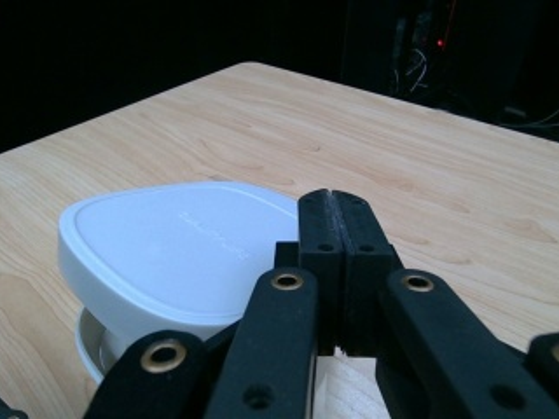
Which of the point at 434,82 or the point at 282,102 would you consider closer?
the point at 282,102

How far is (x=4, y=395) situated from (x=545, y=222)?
392 millimetres

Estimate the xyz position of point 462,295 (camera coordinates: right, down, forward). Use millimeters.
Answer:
(123, 58, 247)

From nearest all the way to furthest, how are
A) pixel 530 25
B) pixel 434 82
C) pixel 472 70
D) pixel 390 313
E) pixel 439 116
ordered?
pixel 390 313
pixel 439 116
pixel 530 25
pixel 472 70
pixel 434 82

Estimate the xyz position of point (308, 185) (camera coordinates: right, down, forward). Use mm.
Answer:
(27, -22, 352)

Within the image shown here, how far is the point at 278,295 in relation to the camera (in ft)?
0.222

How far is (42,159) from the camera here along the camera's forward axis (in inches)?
15.99

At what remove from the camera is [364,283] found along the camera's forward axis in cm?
7.7

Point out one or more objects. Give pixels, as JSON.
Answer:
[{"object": "lid", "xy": [182, 236]}]

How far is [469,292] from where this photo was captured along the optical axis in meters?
0.250

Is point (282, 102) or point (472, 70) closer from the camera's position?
point (282, 102)

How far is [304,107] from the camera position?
0.486m

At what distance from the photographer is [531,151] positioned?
1.269 feet

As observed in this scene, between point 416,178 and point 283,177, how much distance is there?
0.127m

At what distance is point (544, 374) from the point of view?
0.169ft

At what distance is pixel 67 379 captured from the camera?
216 mm

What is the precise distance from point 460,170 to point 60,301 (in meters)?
0.357

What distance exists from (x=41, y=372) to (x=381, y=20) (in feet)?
4.718
